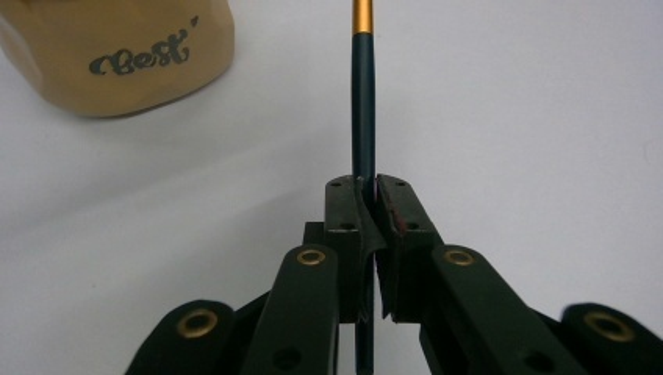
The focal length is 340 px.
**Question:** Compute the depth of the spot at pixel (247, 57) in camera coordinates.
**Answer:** Somewhere near 16.3 cm.

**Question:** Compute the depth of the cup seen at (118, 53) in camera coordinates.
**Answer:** Somewhere near 11.0 cm.

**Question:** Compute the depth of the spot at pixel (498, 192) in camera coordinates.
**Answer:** Somewhere near 15.6 cm.

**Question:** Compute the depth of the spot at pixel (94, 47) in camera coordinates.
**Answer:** Somewhere near 10.6 cm.

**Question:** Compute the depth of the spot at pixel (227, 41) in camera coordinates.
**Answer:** Somewhere near 14.3 cm.

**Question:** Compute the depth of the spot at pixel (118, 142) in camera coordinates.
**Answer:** Somewhere near 13.8 cm.

